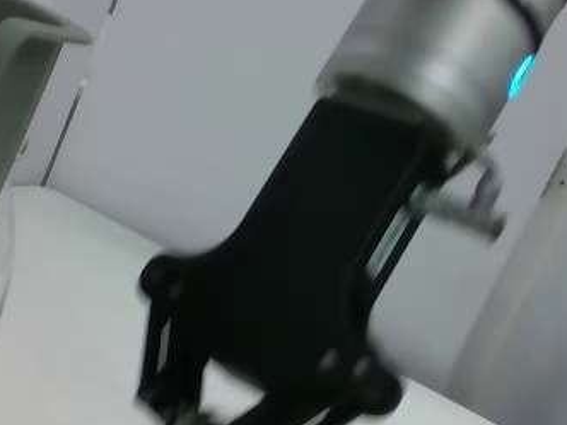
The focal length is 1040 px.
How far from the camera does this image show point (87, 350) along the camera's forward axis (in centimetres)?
60.1

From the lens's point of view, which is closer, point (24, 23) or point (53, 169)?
point (24, 23)

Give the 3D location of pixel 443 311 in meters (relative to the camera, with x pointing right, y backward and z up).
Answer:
(0.136, -0.896, -0.085)

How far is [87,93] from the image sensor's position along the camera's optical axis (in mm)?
897

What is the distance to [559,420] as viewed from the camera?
0.92 m

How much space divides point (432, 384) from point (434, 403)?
0.11 meters

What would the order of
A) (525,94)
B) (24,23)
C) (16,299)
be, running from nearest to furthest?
(24,23) < (16,299) < (525,94)

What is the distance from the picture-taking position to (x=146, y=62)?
2.905ft

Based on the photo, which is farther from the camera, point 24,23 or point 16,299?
point 16,299

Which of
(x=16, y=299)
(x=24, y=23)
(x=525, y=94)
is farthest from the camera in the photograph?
(x=525, y=94)

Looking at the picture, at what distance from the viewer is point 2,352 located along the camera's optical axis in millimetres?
546

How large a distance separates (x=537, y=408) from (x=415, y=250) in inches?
7.09

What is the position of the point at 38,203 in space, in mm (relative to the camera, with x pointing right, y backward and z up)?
(-201, -846, 7)

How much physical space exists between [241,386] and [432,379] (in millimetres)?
301

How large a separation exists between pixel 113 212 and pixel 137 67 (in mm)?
129

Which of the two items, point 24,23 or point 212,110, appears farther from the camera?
point 212,110

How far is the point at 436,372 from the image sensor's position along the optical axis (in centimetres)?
90.9

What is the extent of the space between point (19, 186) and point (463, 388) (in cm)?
42.2

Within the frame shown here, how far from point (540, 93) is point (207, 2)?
0.916 feet

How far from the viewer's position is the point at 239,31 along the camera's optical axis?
0.87 meters

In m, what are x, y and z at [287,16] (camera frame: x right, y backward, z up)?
(0.003, -0.861, 0.161)

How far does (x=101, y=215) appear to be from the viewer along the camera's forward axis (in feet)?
2.95

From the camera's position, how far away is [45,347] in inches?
22.70
